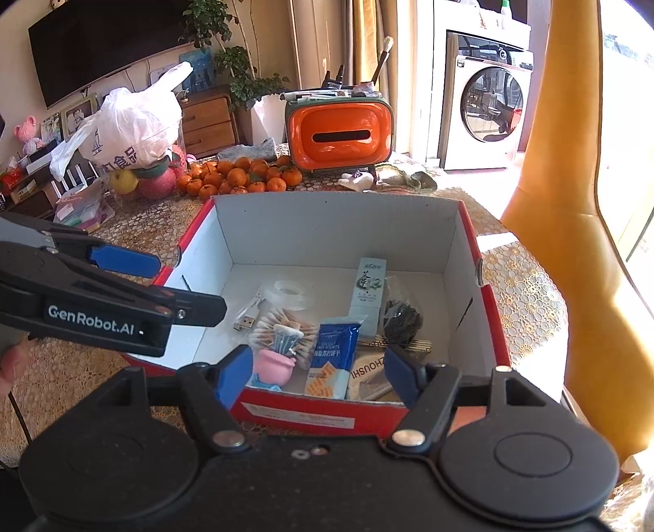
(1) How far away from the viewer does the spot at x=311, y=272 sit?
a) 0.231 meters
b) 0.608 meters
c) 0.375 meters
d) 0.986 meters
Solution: c)
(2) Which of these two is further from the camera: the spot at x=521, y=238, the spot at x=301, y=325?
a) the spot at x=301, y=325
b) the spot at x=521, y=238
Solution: b)
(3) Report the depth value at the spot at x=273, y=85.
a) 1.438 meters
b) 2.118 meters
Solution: a)
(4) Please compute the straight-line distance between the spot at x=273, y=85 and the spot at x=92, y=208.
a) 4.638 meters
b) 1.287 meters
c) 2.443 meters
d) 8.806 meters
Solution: b)
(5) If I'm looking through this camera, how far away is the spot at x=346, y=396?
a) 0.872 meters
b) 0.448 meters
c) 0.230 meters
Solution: c)
